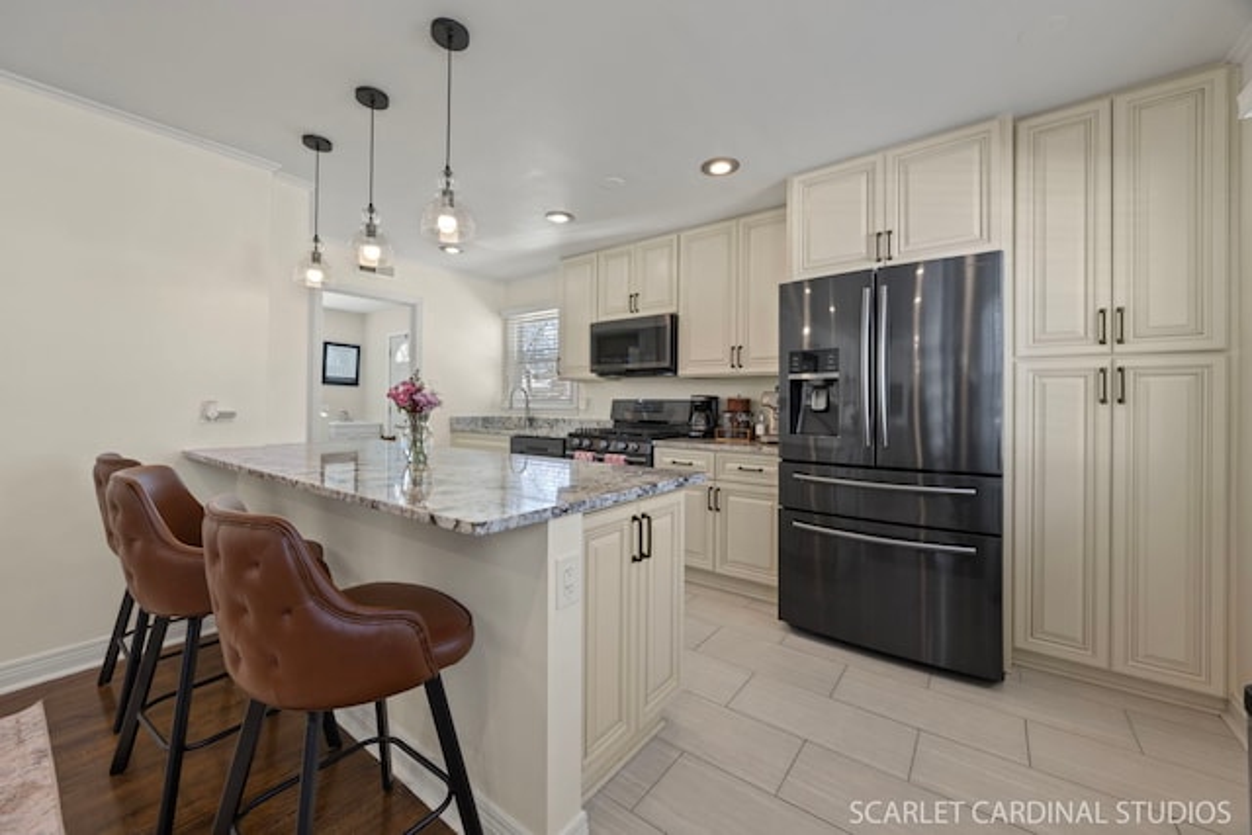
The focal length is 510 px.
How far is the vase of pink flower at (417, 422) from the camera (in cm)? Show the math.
Edge pixels: (401, 380), (427, 468)
Real size ≈ 34.5 cm
Size in pixels = √((427 − 401)² + (468 − 380)²) = 92 px
Distance from the camera = focal length × real size / size in pixels = 510 × 34.5 / 92 = 191.2 cm
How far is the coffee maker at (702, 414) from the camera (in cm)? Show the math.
Edge pixels: (703, 395), (703, 438)
Real size ≈ 32.1 cm
Size in pixels = 438 − 395 = 43 px
Distance from the camera = focal length × real size / size in pixels = 510 × 32.1 / 43 = 380.7 cm
